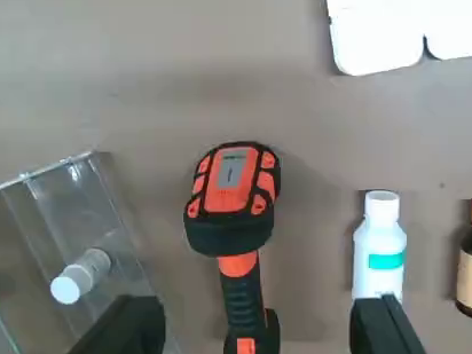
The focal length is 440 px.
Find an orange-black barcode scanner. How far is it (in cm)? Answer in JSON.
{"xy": [228, 213], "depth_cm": 31.8}
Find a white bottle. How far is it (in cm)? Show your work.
Location: (380, 240)
Endpoints: (354, 245), (405, 247)
Size in the image = √((405 - 354)² + (247 - 245)²) = 51 px
Physical size ≈ 4.3 cm
Distance from the camera = focal length × physical size / size in the image = 440 × 4.3 / 51 = 37.1 cm
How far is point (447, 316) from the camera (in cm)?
42.8
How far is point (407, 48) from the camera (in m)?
0.351
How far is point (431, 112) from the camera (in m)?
0.380
